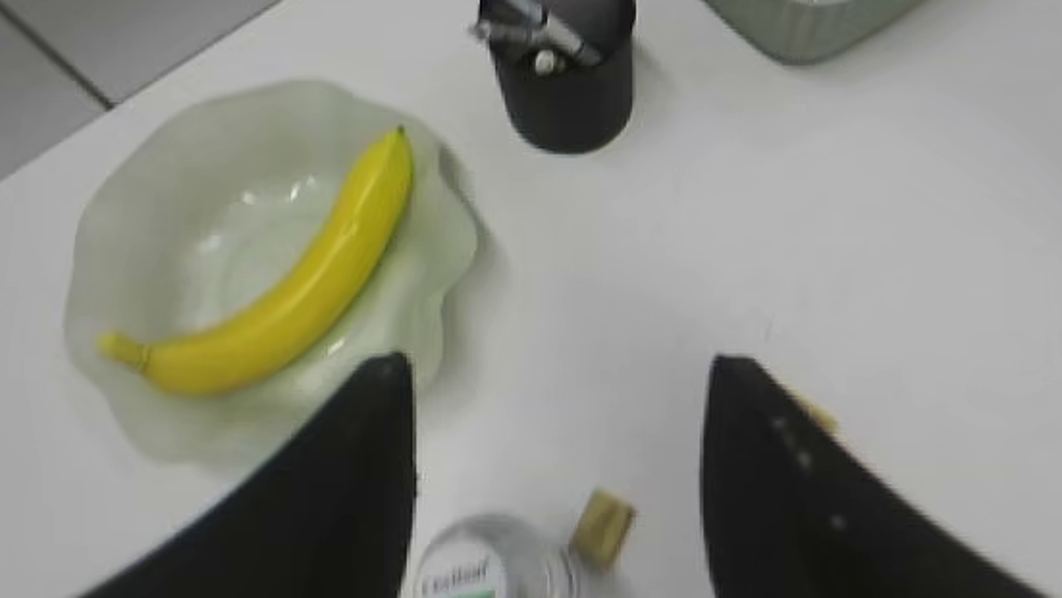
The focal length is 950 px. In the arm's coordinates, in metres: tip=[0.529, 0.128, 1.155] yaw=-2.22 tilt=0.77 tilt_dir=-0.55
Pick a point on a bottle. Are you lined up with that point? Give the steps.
Bottle: pixel (473, 591)
Going straight down, the gripper lands at: (617, 537)
Error right in the image ≈ -0.044 m
Error up in the image ≈ -0.021 m
Image right, in the arm's axes = (cos(yaw), sin(yaw)) = (cos(-2.22), sin(-2.22)) = (-0.605, -0.797)
Image up, in the arm's axes = (-sin(yaw), cos(yaw)) = (0.797, -0.605)
Move = error right × image right + error up × image up = -0.044 × (-0.605, -0.797) + (-0.021) × (0.797, -0.605) = (0.010, 0.048) m
Target = tip + move = (0.529, 0.128) + (0.010, 0.048) = (0.539, 0.176) m
Length of the move = √(0.010² + 0.048²) = 0.049 m
Lined up (within 0.02 m)? 0.049 ≥ 0.02, so no
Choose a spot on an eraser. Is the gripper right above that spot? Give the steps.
Eraser: pixel (598, 521)
Going straight down, the gripper lands at: (617, 537)
Error right in the image ≈ -0.009 m
Error up in the image ≈ 0.007 m
Image right, in the arm's axes = (cos(yaw), sin(yaw)) = (cos(-2.22), sin(-2.22)) = (-0.605, -0.797)
Image up, in the arm's axes = (-sin(yaw), cos(yaw)) = (0.797, -0.605)
Move = error right × image right + error up × image up = -0.009 × (-0.605, -0.797) + 0.007 × (0.797, -0.605) = (0.011, 0.003) m
Target = tip + move = (0.529, 0.128) + (0.011, 0.003) = (0.540, 0.131) m
Length of the move = √(0.011² + 0.003²) = 0.011 m
Lined up (within 0.02 m)? 0.011 < 0.02, so yes
